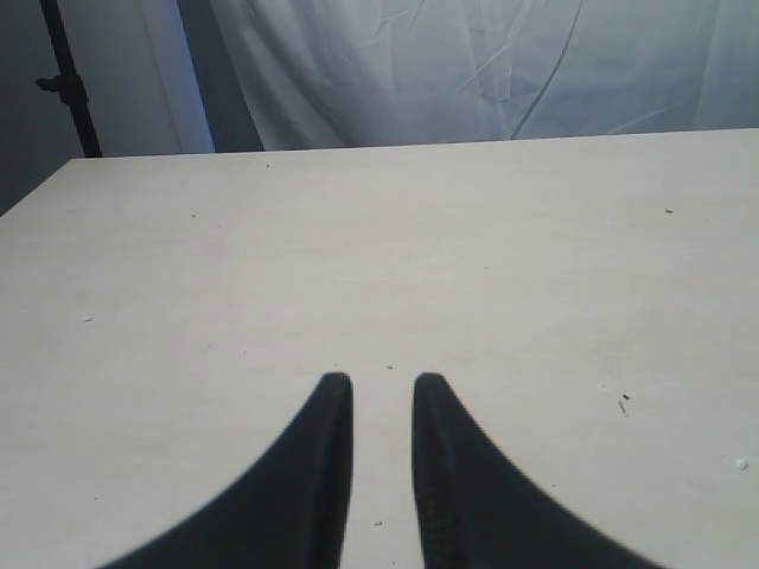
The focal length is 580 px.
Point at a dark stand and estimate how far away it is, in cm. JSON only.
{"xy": [64, 84], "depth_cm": 69.8}
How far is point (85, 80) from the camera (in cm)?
79.1
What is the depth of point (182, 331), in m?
0.395
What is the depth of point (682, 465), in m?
0.290
